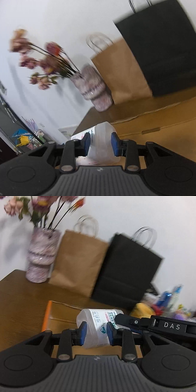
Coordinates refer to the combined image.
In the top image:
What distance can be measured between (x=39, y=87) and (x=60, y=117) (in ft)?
2.125

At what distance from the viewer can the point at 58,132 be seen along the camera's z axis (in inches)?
53.92

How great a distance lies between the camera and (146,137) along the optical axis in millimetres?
287

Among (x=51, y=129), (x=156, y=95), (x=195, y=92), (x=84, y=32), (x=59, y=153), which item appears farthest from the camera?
(x=51, y=129)

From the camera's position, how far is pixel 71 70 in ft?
1.746

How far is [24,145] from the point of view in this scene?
1.917 m

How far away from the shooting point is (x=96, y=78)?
1.746ft

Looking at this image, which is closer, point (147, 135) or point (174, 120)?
point (174, 120)

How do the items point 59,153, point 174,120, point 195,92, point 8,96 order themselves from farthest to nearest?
point 8,96, point 195,92, point 174,120, point 59,153

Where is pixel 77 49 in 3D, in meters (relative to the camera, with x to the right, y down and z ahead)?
(-0.106, -0.258, 0.549)

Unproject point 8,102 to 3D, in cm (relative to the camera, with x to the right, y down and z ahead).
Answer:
(-187.1, 3.4, 178.9)

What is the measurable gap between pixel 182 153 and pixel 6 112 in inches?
112.49

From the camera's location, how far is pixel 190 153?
0.522 ft

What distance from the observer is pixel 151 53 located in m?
0.320

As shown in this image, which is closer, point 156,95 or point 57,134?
point 156,95

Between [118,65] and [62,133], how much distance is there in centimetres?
117.2

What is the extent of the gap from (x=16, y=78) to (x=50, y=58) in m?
0.958

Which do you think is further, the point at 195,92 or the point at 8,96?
the point at 8,96

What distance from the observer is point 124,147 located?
8.8 cm

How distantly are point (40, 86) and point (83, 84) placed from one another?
8.46 inches

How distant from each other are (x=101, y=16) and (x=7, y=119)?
104.74 inches

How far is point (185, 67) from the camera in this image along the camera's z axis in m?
0.281

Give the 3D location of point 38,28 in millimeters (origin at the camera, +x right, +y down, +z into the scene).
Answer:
(-378, -453, 544)
